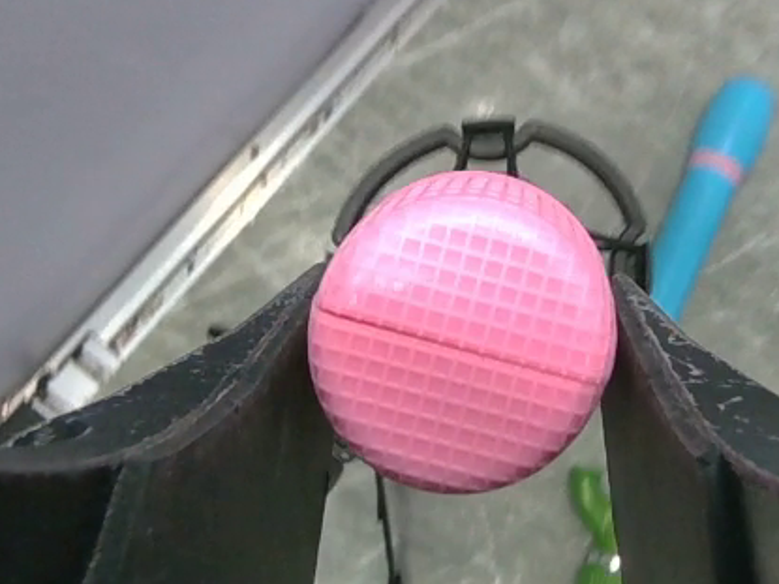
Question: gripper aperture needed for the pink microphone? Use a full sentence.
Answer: The width across the pink microphone works out to 1.6 inches.

